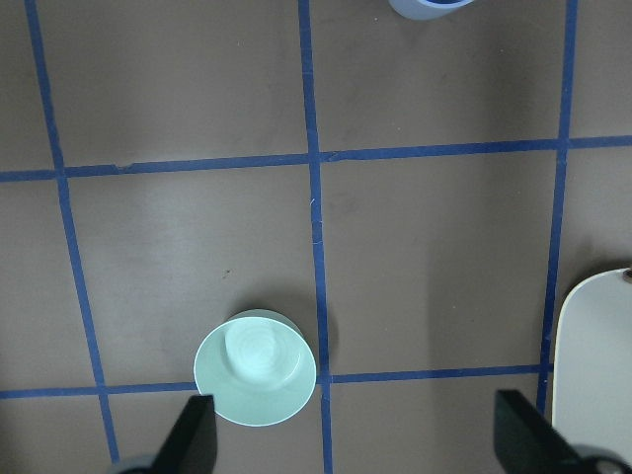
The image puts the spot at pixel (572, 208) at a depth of 44.1 centimeters.
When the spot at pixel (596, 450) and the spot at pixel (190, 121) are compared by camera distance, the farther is the spot at pixel (596, 450).
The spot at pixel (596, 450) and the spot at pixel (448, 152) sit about 36.8 centimeters from each other.
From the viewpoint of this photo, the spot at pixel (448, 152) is 42.7 centimeters away.
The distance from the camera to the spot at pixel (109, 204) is 43.9 centimeters.
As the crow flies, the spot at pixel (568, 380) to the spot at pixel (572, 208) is 18.1 centimeters.
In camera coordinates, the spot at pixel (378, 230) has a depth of 44.6 centimeters.
